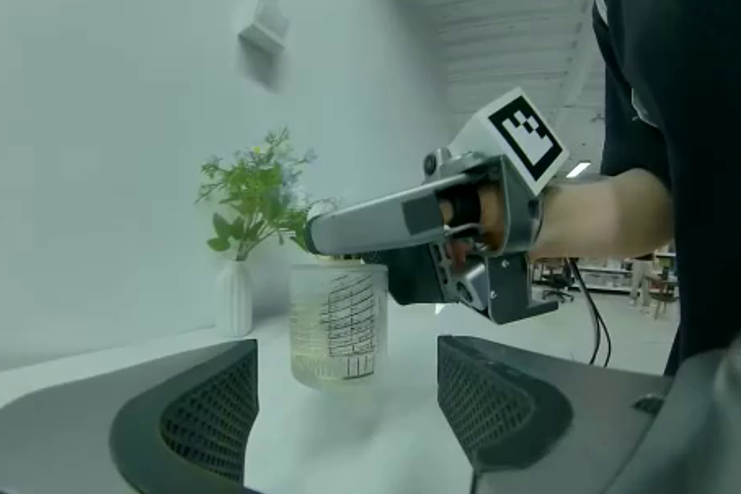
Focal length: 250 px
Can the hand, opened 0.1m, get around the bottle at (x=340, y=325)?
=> Yes
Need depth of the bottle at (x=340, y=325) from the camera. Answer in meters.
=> 0.139m
